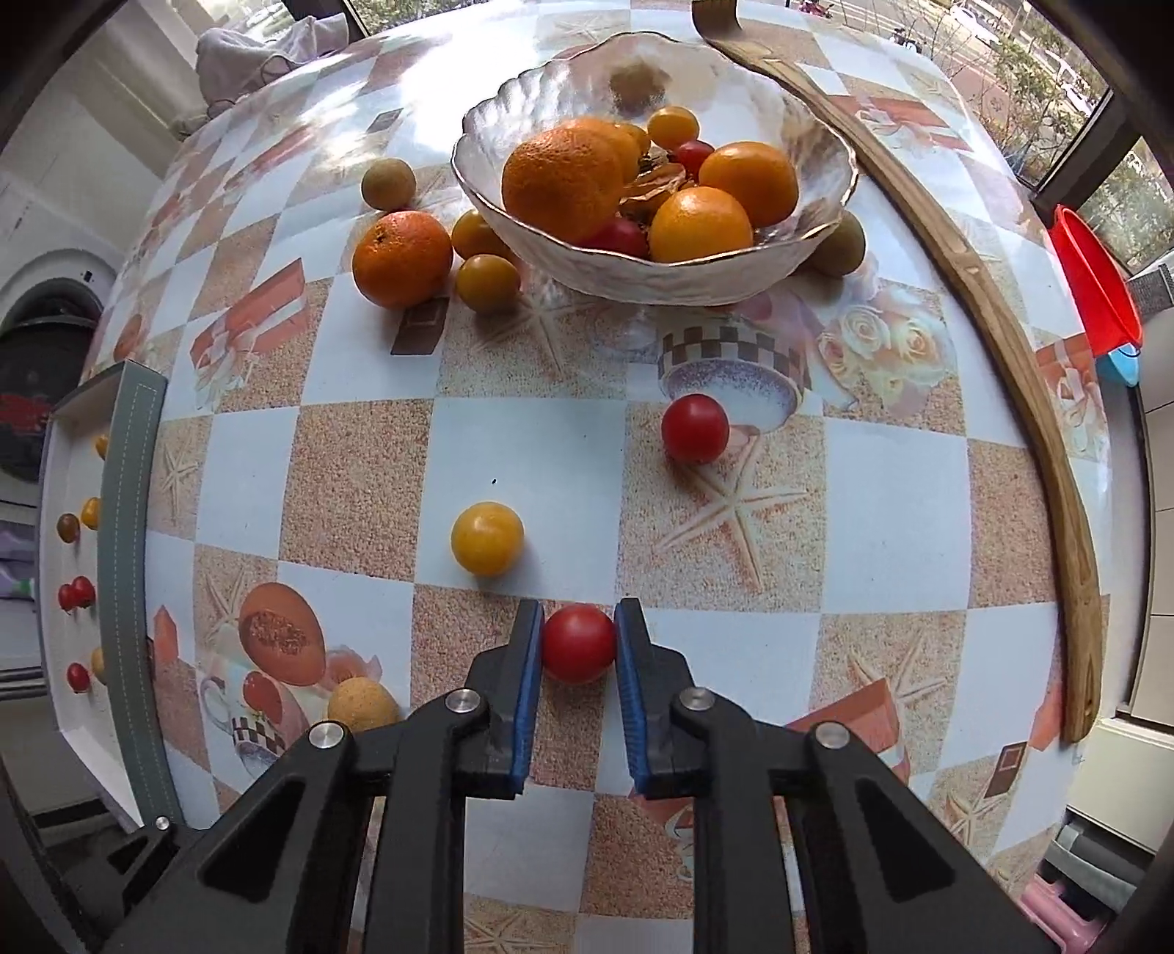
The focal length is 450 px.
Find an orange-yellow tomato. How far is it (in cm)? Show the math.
Pixel: (486, 534)
Endpoints: (487, 501), (487, 575)
Apparent size = 575 - 501 = 74 px
Real size ≈ 2.1 cm
Depth = focal length * real size / apparent size = 450 * 2.1 / 74 = 12.8 cm
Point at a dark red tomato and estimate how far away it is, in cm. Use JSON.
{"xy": [580, 634], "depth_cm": 11.3}
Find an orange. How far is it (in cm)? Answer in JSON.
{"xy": [756, 173], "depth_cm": 10.9}
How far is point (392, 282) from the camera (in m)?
0.13
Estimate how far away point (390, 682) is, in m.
0.14
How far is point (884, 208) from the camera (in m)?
0.14
